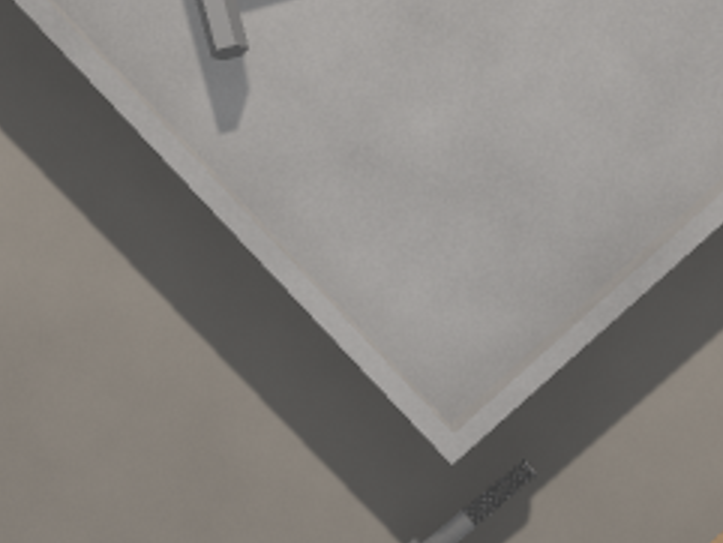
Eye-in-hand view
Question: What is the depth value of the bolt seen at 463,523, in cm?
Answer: 14.6 cm

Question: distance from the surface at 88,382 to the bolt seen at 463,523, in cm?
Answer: 8.9 cm

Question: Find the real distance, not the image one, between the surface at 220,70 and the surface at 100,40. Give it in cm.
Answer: 2.5 cm

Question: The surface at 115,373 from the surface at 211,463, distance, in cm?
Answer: 2.9 cm

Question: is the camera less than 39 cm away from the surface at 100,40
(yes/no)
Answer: Yes

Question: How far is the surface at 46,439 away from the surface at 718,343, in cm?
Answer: 15.1 cm

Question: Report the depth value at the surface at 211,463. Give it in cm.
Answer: 15.5 cm

